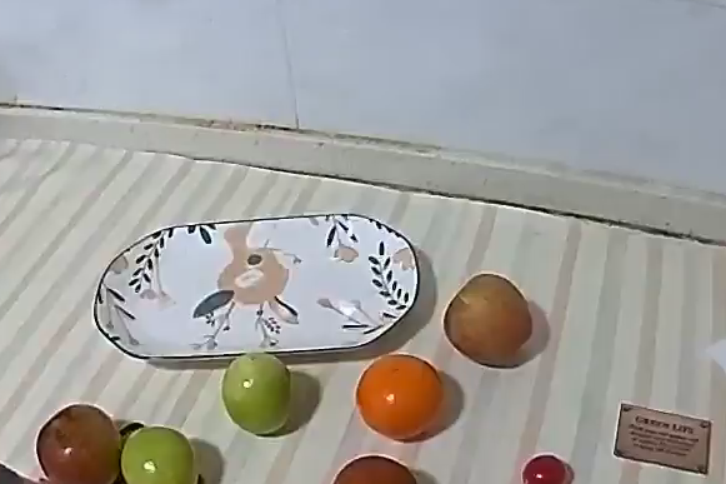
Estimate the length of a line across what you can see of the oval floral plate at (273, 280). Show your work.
Real span ≈ 27.6 cm
Edges: (95, 296), (416, 278)
Span in the image = sqrt((416 - 95)^2 + (296 - 278)^2) = 322 px
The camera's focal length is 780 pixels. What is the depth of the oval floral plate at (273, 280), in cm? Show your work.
Depth = focal length * real span / span in the image = 780 * 27.6 / 322 = 66.9 cm
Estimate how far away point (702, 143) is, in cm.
61.6
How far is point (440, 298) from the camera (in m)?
0.649
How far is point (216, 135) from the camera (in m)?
0.789
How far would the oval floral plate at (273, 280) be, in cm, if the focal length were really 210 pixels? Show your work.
Depth = focal length * real span / span in the image = 210 * 27.6 / 322 = 18.0 cm
